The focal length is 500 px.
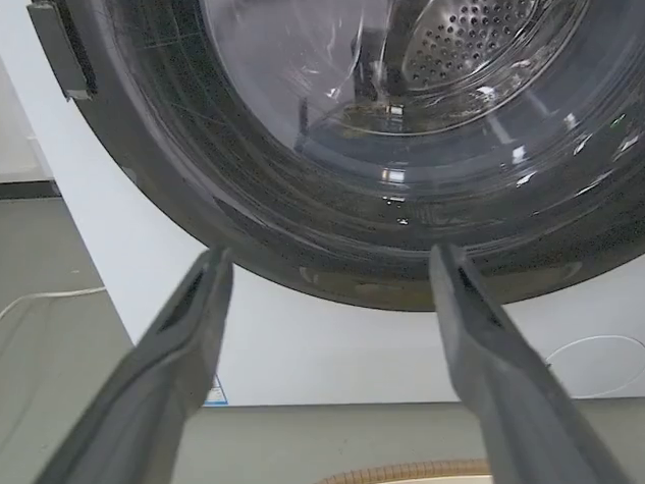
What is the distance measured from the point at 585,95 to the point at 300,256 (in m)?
0.249

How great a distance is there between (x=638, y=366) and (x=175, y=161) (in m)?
0.512

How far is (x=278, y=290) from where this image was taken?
47.3 centimetres

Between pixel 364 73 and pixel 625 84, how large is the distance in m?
0.189

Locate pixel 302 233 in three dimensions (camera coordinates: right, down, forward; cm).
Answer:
(-1.8, -0.6, 38.7)

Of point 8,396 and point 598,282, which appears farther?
point 8,396

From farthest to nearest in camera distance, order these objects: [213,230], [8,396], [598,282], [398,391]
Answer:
[8,396], [398,391], [598,282], [213,230]

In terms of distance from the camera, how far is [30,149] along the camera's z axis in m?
1.048

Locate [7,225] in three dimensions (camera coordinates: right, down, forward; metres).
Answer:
(-0.660, -0.033, 1.050)

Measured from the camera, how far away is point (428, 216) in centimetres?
38.8

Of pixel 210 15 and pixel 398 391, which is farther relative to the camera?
pixel 398 391

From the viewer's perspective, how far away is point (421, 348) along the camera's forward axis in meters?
0.515

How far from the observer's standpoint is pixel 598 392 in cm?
55.5

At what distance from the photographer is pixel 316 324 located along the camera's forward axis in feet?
1.640

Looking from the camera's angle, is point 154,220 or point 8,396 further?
point 8,396

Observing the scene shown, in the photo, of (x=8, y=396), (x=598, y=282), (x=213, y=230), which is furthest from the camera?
(x=8, y=396)

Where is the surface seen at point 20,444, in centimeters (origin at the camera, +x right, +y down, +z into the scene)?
(-38.2, 25.6, 63.5)

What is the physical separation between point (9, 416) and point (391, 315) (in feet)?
1.782

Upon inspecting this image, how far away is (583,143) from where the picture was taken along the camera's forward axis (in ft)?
1.162

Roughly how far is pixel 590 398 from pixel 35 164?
1.109 metres

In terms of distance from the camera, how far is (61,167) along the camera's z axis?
0.403 m

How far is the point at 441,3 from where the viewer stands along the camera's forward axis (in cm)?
35.2

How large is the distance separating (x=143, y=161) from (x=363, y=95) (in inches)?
6.83
